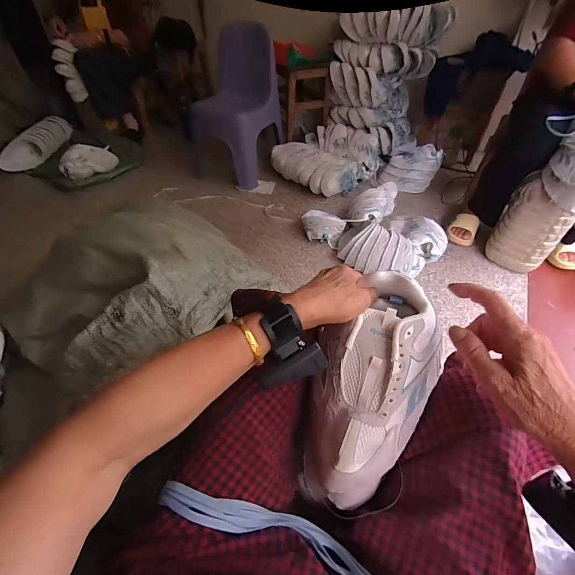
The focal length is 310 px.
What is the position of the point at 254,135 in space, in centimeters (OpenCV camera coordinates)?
(-14.9, -68.3, 141.4)

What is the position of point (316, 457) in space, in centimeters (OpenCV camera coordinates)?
(3.6, 20.7, 38.3)

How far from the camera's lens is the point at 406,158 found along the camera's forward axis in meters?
1.392

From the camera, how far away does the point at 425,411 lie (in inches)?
14.24

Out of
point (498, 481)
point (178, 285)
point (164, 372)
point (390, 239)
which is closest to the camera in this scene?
point (164, 372)

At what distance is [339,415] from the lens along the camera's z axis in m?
0.351

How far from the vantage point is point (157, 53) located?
5.959 feet

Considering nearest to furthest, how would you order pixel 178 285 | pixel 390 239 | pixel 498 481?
pixel 498 481, pixel 178 285, pixel 390 239

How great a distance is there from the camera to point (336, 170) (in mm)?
1405

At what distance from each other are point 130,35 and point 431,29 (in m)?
1.539

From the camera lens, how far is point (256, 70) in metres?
1.308

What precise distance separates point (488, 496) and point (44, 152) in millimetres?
2272

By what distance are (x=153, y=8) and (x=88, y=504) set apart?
2.658 metres

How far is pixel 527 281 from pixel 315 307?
1.087 meters

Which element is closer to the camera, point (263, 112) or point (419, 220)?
point (419, 220)

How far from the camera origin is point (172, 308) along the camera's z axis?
2.057 feet

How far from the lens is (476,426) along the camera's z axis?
325 millimetres

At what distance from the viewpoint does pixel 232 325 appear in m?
0.288

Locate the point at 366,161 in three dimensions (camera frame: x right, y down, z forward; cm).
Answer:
(36.5, -58.5, 146.0)

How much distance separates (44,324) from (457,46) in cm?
187.7

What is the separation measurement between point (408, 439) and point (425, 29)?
1.676 metres

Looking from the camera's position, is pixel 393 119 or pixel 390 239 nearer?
pixel 390 239

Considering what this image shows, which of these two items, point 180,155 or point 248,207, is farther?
point 180,155
